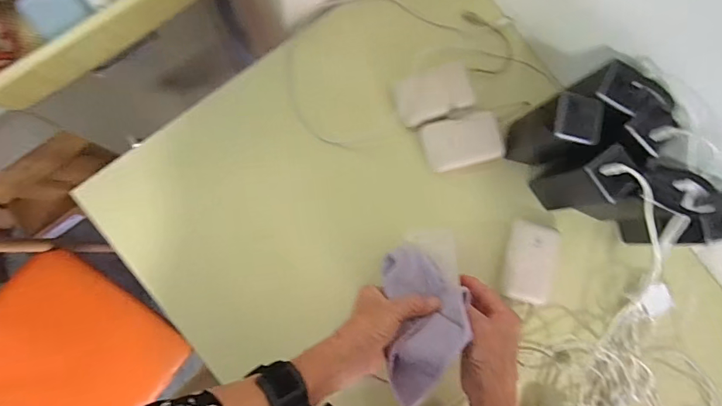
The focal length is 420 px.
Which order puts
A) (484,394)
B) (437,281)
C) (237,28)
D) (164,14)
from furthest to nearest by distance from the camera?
(237,28), (164,14), (437,281), (484,394)

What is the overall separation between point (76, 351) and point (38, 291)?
0.144 metres

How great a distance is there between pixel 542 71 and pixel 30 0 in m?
0.645

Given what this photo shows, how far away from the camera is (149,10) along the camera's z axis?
19.77 inches

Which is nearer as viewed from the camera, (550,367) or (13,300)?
(550,367)

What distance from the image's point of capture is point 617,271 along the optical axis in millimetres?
568

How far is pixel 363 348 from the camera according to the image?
0.420 meters

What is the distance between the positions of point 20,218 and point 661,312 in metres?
1.474

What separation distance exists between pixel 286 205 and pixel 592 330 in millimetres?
440

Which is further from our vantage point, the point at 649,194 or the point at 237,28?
the point at 237,28

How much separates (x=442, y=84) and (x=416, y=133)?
0.074m

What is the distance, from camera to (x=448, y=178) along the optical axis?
1.811ft

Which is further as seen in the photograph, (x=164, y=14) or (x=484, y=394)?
(x=164, y=14)

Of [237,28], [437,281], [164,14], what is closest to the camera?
[437,281]

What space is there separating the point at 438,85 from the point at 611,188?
0.239 meters

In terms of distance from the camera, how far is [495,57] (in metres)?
0.578

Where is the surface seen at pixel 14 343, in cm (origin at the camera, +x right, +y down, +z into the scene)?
(-67.0, 27.2, 81.2)

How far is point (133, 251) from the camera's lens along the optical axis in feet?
1.661

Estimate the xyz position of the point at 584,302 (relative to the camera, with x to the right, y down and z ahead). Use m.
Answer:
(0.302, 0.135, 0.569)

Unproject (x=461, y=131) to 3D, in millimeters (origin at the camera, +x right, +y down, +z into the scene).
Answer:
(131, -92, 545)

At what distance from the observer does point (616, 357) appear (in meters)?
0.518

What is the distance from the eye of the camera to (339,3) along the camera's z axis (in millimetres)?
556

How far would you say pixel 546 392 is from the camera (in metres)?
0.541
